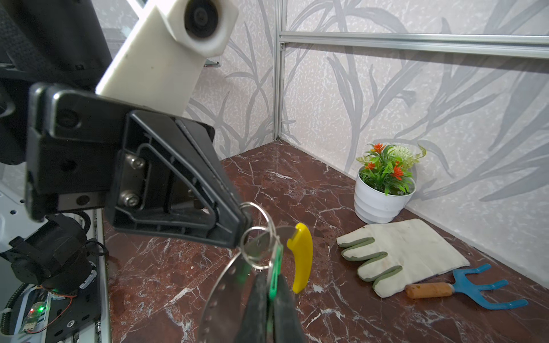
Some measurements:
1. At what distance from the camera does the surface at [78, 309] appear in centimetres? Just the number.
34.6
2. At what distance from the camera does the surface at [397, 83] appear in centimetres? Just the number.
52.4
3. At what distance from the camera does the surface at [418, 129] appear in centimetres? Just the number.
51.9
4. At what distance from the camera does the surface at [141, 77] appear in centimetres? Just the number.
10.9
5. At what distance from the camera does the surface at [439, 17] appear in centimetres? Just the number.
42.4
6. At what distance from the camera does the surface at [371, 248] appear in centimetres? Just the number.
43.2
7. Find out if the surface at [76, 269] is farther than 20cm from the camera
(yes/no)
Yes.
